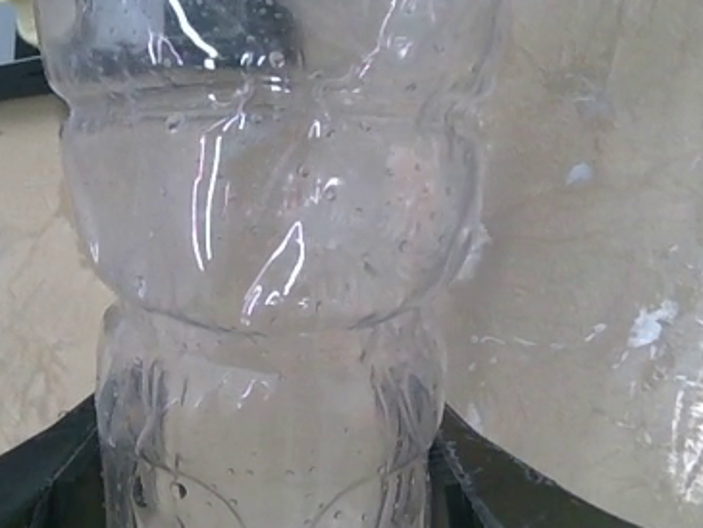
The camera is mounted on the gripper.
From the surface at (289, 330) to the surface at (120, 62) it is 3 centimeters.
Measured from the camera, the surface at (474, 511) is 8 centimeters away.
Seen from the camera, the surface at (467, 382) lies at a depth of 27 centimeters.
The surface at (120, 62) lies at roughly 8 centimeters from the camera.
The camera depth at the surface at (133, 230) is 8 centimeters.
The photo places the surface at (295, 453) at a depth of 8 centimeters.
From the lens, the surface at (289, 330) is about 8 centimeters away.
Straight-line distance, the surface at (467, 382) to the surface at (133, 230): 21 centimeters.
